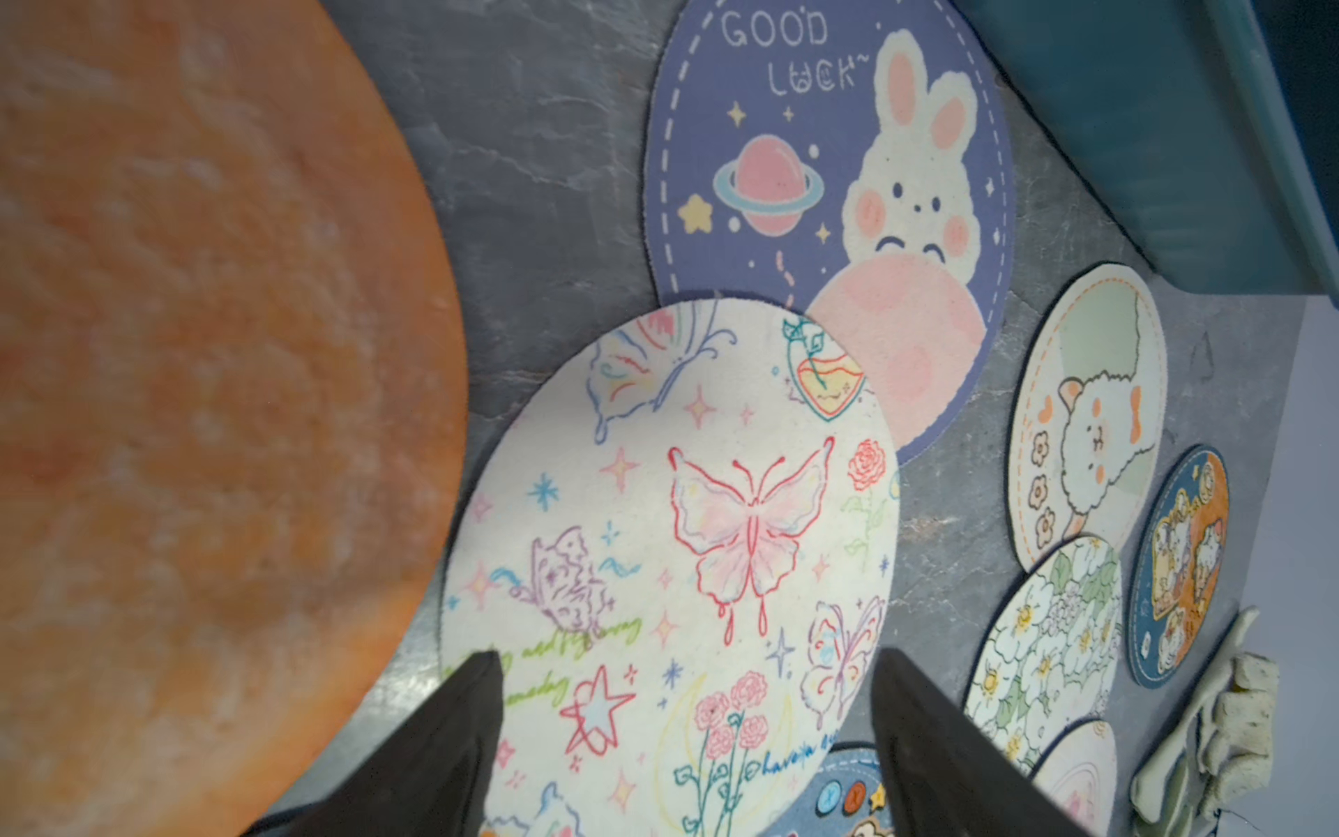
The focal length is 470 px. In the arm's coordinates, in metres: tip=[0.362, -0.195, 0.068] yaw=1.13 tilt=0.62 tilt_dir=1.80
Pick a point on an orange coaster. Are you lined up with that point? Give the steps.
Orange coaster: at (217, 434)
Going straight down, the gripper lands at: (590, 580)
Offset right in the picture: about -0.077 m
Offset up in the picture: about 0.046 m
Picture right, in the arm's axes = (cos(yaw), sin(yaw)) = (cos(1.13), sin(1.13)) = (0.427, 0.904)
Picture up, in the arm's axes = (-sin(yaw), cos(yaw)) = (-0.904, 0.427)
Move = offset right * picture right + offset up * picture up = -0.077 * (0.427, 0.904) + 0.046 * (-0.904, 0.427) = (-0.074, -0.050) m
New position = tip + move = (0.362, -0.195) + (-0.074, -0.050) = (0.288, -0.245) m
Distance to move = sqrt((-0.074)^2 + (-0.050)^2) = 0.089 m
Lined up (within 0.02 m)? 0.089 >= 0.02, so no
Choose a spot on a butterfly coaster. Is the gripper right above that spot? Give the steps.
Butterfly coaster: at (674, 543)
Going straight down, the gripper lands at: (590, 580)
Offset right in the picture: about 0.028 m
Offset up in the picture: about 0.007 m
Picture right, in the arm's axes = (cos(yaw), sin(yaw)) = (cos(1.13), sin(1.13)) = (0.427, 0.904)
Picture up, in the arm's axes = (-sin(yaw), cos(yaw)) = (-0.904, 0.427)
Move = offset right * picture right + offset up * picture up = 0.028 * (0.427, 0.904) + 0.007 * (-0.904, 0.427) = (0.006, 0.028) m
New position = tip + move = (0.362, -0.195) + (0.006, 0.028) = (0.368, -0.167) m
Distance to move = sqrt(0.006^2 + 0.028^2) = 0.029 m
Lined up (within 0.02 m)? 0.029 >= 0.02, so no
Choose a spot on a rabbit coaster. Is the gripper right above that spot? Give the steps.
Rabbit coaster: at (834, 182)
Going straight down, the gripper lands at: (590, 580)
Offset right in the picture: about 0.086 m
Offset up in the picture: about 0.117 m
Picture right, in the arm's axes = (cos(yaw), sin(yaw)) = (cos(1.13), sin(1.13)) = (0.427, 0.904)
Picture up, in the arm's axes = (-sin(yaw), cos(yaw)) = (-0.904, 0.427)
Move = offset right * picture right + offset up * picture up = 0.086 * (0.427, 0.904) + 0.117 * (-0.904, 0.427) = (-0.069, 0.128) m
New position = tip + move = (0.362, -0.195) + (-0.069, 0.128) = (0.293, -0.067) m
Distance to move = sqrt((-0.069)^2 + 0.128^2) = 0.145 m
Lined up (within 0.02 m)? 0.145 >= 0.02, so no
